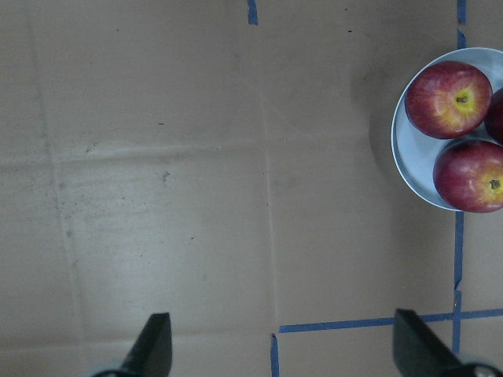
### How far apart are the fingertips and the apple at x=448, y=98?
0.30 metres

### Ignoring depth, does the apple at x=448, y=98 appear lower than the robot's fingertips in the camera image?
no

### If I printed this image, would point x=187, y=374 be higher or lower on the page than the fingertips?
lower

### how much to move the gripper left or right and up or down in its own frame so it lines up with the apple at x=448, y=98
0.18 metres right, 0.12 metres up

